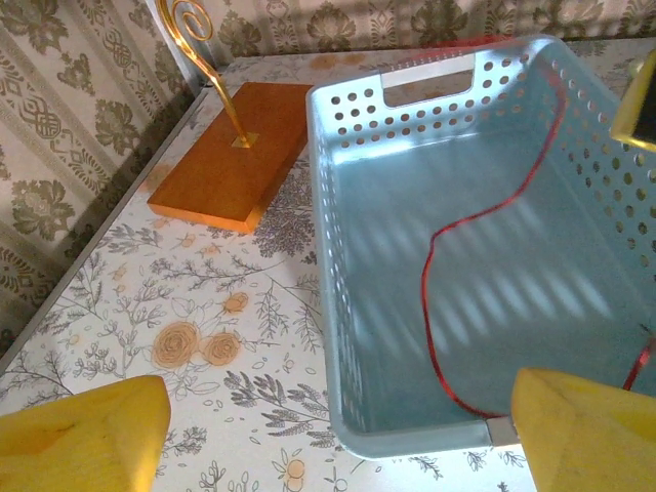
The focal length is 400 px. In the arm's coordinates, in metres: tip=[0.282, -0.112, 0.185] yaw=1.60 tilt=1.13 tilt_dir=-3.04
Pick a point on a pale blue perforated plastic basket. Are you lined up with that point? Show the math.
Pale blue perforated plastic basket: at (543, 282)
Where the gripper would land, going straight down: (370, 463)
Gap right in the image: about 0.124 m
Gap up in the image: about 0.123 m
Image right, in the arm's axes = (cos(yaw), sin(yaw)) = (cos(1.60), sin(1.60)) = (-0.029, 1.000)
Image up, in the arm's axes = (-sin(yaw), cos(yaw)) = (-1.000, -0.029)
Move = gap right * image right + gap up * image up = 0.124 * (-0.029, 1.000) + 0.123 * (-1.000, -0.029) = (-0.127, 0.120) m
Goal = tip + move = (0.282, -0.112) + (-0.127, 0.120) = (0.155, 0.008) m
Distance to move = sqrt((-0.127)^2 + 0.120^2) = 0.175 m
Lined up (within 0.02 m)? 0.175 >= 0.02, so no
